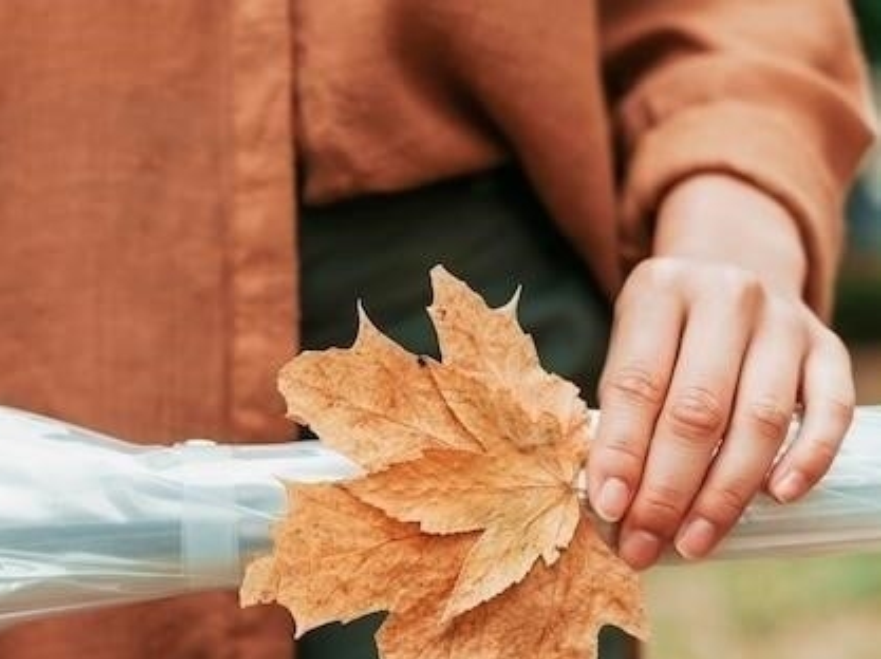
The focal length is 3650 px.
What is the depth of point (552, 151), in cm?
154.5
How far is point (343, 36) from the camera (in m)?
1.52
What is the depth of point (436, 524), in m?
1.32
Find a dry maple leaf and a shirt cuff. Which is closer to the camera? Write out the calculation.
Dry maple leaf: pixel (453, 522), depth ≈ 132.4 cm
Shirt cuff: pixel (742, 159), depth ≈ 154.3 cm
Comparison: 132.4 < 154.3
Closer: dry maple leaf
